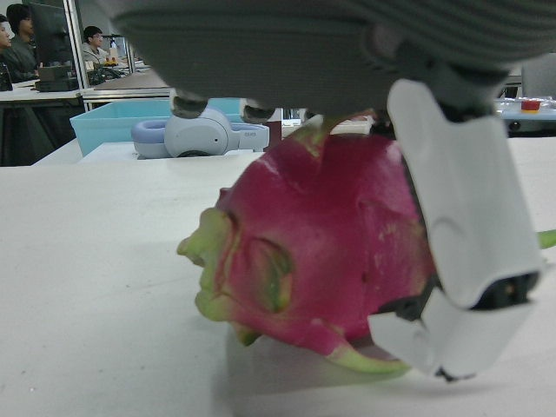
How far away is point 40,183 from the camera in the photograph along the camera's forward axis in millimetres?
457

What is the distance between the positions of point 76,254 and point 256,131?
343 millimetres

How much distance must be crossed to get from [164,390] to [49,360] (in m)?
0.066

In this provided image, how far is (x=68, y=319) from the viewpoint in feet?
0.754

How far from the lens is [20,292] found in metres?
0.256

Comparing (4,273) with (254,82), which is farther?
(4,273)

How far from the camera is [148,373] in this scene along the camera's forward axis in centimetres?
19.1

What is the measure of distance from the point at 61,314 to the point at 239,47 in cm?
21.5

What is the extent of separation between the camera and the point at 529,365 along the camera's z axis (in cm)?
18.8

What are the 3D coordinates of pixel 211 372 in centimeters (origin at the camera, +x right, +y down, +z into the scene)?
(-3.2, 7.8, 19.0)

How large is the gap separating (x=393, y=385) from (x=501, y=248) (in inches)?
5.16

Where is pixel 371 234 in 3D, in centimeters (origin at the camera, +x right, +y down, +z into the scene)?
(3.4, 1.0, 14.7)

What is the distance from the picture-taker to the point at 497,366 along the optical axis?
0.188m

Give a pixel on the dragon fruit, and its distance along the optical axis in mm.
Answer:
(321, 252), 146 mm

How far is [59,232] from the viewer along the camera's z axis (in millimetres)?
336

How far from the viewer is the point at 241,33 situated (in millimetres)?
80

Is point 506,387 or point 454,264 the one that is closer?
point 454,264

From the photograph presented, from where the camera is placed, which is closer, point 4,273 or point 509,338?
point 509,338
